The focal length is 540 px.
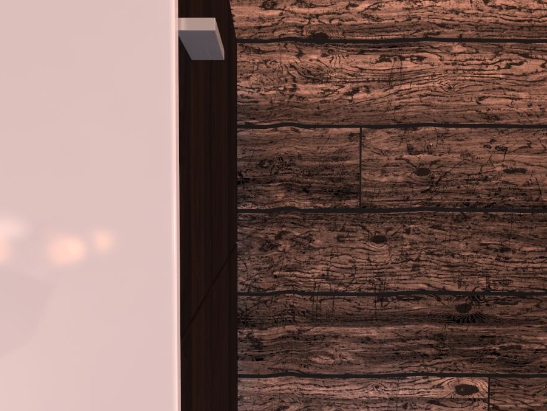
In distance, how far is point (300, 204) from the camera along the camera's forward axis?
4.04 feet

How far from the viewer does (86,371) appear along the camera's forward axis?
0.30m

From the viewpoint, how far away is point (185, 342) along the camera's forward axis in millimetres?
347

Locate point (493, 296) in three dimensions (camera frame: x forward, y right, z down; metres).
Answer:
(1.25, 0.51, 0.21)

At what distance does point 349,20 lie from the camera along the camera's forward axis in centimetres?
124

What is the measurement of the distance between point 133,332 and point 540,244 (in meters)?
1.17

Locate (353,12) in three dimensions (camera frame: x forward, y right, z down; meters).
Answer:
(1.24, 0.18, -0.44)

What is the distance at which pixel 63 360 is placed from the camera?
30cm

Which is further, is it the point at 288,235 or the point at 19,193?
the point at 288,235

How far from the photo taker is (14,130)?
29cm

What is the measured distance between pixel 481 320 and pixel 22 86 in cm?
119

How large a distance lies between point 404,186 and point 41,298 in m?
1.04

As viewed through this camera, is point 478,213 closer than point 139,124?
No

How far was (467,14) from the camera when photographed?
4.07 ft

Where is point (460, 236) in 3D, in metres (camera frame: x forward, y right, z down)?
(1.24, 0.43, 0.07)

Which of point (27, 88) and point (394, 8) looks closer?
point (27, 88)

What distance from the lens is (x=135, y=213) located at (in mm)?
293

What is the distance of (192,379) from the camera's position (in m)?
0.38

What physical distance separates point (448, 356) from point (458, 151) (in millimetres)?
475

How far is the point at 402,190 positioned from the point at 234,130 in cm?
50

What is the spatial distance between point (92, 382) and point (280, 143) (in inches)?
38.2
